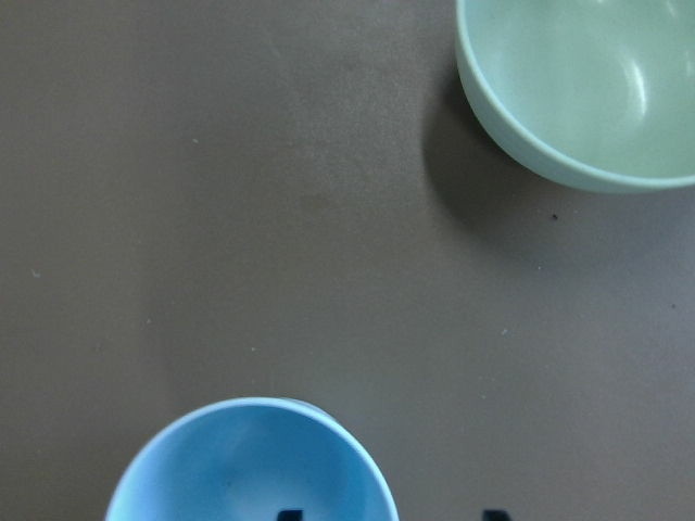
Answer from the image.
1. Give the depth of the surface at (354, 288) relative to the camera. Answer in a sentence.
The z-distance from the camera to the surface at (354, 288) is 0.22 m.
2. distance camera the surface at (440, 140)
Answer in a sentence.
The camera sees the surface at (440, 140) at a depth of 0.24 m.
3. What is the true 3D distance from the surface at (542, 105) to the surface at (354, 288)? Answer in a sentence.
The distance of the surface at (542, 105) from the surface at (354, 288) is about 0.12 m.
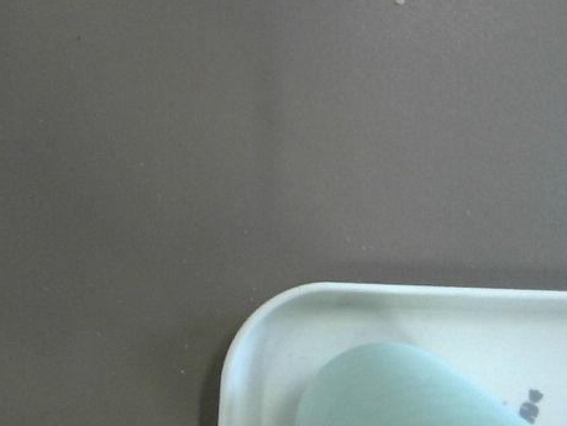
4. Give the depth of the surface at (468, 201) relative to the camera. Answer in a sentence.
The z-distance from the camera to the surface at (468, 201) is 0.22 m.
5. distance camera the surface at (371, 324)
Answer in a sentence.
The camera sees the surface at (371, 324) at a depth of 0.21 m.
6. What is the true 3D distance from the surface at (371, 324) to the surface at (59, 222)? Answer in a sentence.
The distance of the surface at (371, 324) from the surface at (59, 222) is about 0.11 m.
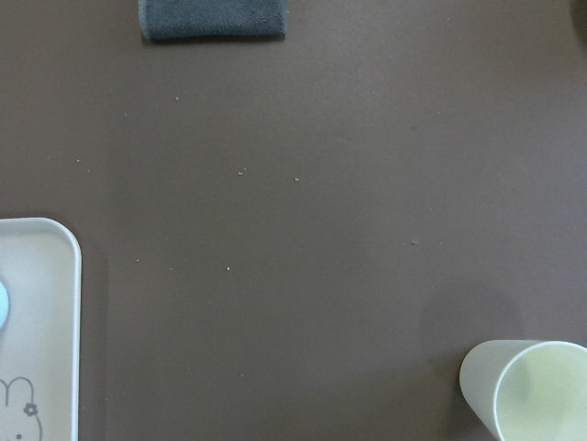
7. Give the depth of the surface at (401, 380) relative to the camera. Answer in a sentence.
The z-distance from the camera to the surface at (401, 380) is 0.32 m.
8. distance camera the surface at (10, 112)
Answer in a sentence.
The camera sees the surface at (10, 112) at a depth of 0.36 m.
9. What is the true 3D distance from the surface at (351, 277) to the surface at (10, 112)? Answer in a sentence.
The distance of the surface at (351, 277) from the surface at (10, 112) is about 0.32 m.
